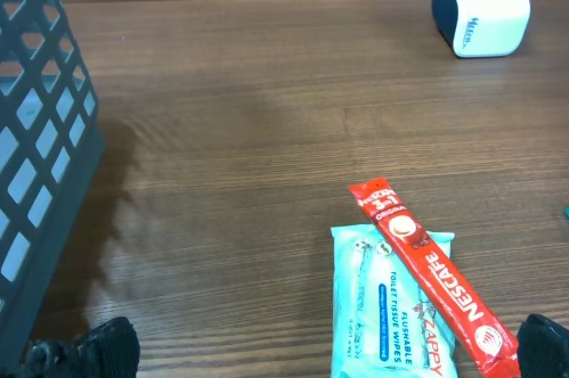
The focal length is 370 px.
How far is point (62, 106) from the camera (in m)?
0.25
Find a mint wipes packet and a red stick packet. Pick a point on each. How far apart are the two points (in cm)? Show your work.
Mint wipes packet: at (392, 366), depth ≈ 18.9 cm
Red stick packet: at (489, 342), depth ≈ 19.8 cm
Gap across the image ≈ 5.5 cm
Depth gap = 19.8 − 18.9 = 0.9 cm
Distance = √(gap across the image² + depth gap²) = √(5.5² + 0.9²) = 5.6 cm
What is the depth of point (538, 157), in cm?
34.3
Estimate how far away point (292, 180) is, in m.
0.32
